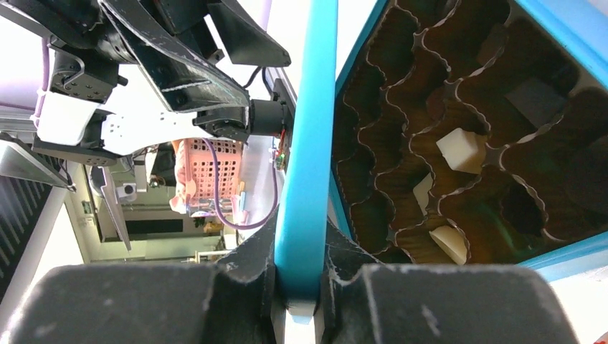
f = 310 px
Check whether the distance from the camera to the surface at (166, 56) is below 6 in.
No
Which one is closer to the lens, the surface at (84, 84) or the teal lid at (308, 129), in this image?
The teal lid at (308, 129) is in front.
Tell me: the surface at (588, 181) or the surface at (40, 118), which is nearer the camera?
It looks like the surface at (588, 181) is nearer.
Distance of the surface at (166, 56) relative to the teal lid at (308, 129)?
It comes to 8.6 in.
